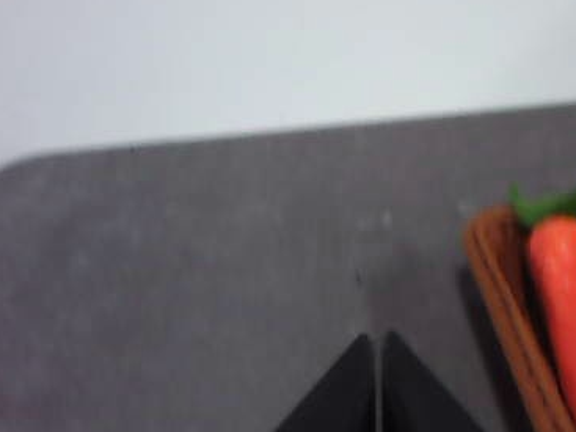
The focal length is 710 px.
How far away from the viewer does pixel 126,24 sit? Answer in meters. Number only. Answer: 0.714
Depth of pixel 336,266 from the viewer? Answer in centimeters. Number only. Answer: 53.8
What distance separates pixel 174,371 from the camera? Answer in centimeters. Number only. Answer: 46.3
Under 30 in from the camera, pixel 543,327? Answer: yes
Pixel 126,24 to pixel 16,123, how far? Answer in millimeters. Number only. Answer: 159
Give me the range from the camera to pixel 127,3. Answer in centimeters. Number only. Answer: 70.5
